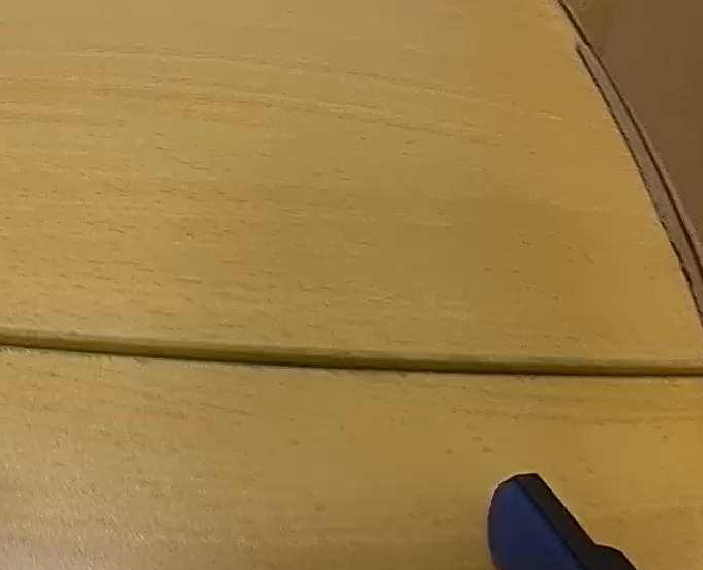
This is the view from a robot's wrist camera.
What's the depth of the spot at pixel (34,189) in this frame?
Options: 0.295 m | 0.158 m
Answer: 0.158 m
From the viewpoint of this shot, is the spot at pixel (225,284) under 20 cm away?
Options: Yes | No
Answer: Yes
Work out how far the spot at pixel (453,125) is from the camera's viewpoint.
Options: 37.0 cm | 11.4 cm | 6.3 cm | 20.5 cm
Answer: 20.5 cm
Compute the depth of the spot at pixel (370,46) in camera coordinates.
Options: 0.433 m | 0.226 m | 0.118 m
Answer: 0.226 m
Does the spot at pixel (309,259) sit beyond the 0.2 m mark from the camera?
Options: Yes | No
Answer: No
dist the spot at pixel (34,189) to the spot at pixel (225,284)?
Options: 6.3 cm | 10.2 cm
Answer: 6.3 cm
